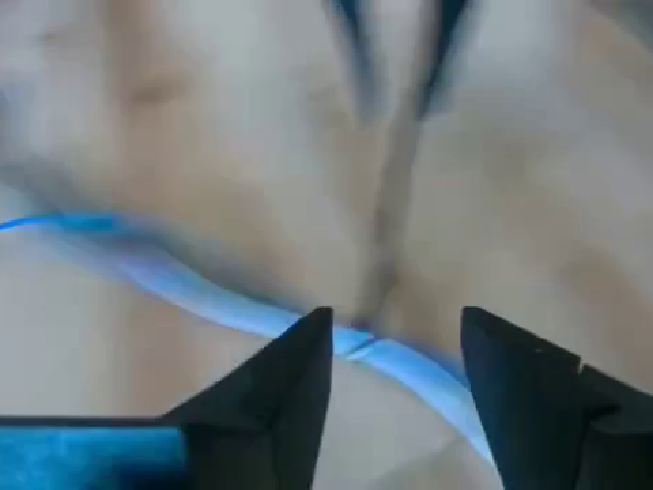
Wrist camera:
> hey which is further back, the spot at pixel column 479, row 327 or the spot at pixel column 270, row 187
the spot at pixel column 270, row 187
> hey which is further back, the spot at pixel column 260, row 123 or the spot at pixel column 248, row 281
the spot at pixel column 260, row 123
> hey which is further back, the spot at pixel column 475, row 33 or the spot at pixel column 23, row 166
the spot at pixel column 475, row 33
> 12 cm: is the spot at pixel column 165, row 257 farther than that from the camera? Return a boolean.
true
> How far do you reckon the spot at pixel column 248, row 281 is from the spot at pixel column 260, row 123?
10.1 cm
